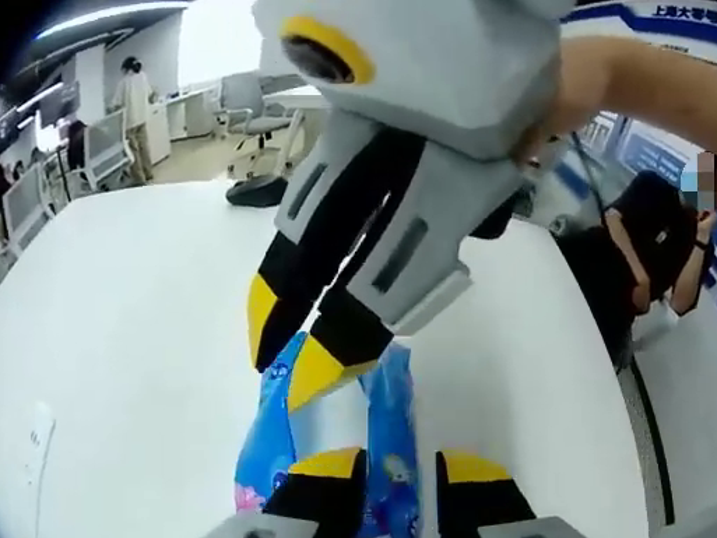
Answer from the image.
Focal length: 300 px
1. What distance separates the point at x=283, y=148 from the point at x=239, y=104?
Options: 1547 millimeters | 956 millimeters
956 millimeters
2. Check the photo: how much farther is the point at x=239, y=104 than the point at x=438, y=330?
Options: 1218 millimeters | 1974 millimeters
1974 millimeters
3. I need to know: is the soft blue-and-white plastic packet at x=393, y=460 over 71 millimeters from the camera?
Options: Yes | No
Yes
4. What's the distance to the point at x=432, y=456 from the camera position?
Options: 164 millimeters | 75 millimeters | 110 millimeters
164 millimeters
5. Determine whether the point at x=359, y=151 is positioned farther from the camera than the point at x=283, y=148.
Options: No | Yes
No
